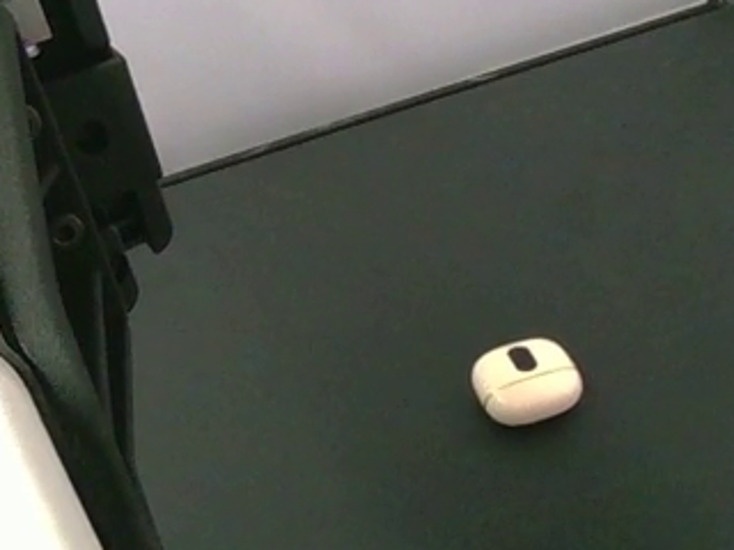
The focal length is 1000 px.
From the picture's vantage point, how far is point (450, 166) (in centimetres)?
69.0

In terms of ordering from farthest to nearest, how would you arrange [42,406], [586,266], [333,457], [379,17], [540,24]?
[540,24]
[379,17]
[586,266]
[333,457]
[42,406]

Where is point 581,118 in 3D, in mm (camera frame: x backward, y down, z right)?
(-719, -114, 154)

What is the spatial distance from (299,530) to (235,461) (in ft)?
0.177

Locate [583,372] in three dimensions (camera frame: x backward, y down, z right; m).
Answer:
(-0.551, 0.052, 0.117)

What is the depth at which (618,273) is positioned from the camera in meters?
0.603

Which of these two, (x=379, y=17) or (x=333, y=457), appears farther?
(x=379, y=17)

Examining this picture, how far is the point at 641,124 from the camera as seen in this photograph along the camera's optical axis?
708mm

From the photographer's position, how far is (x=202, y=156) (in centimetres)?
78.6

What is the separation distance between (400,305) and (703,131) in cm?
26.8

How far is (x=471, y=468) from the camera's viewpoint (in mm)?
509

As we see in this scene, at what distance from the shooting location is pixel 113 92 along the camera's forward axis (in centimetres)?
17.9

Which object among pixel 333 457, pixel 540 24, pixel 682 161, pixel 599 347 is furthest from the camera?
pixel 540 24

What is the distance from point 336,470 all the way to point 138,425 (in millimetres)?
113

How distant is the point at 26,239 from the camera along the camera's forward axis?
134mm

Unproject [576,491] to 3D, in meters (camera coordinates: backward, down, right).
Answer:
(-0.497, 0.105, 0.102)

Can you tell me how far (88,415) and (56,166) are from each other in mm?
56

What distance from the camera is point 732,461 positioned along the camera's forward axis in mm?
504

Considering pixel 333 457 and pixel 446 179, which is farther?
pixel 446 179

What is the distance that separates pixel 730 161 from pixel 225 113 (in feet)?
1.216

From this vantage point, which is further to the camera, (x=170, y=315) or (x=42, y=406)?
(x=170, y=315)

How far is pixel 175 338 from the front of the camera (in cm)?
58.6
